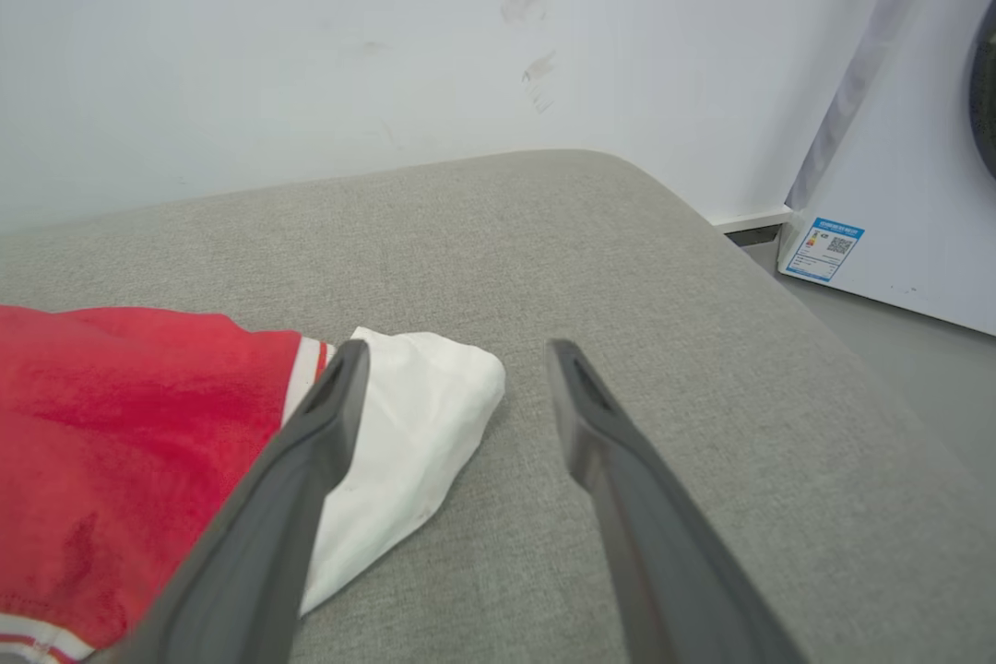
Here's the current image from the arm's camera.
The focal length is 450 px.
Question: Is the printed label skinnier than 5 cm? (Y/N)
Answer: N

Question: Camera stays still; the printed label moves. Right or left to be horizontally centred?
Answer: left

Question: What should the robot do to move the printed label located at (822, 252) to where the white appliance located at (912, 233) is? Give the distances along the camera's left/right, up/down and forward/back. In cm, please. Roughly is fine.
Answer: 8 to the right; 2 up; 8 back

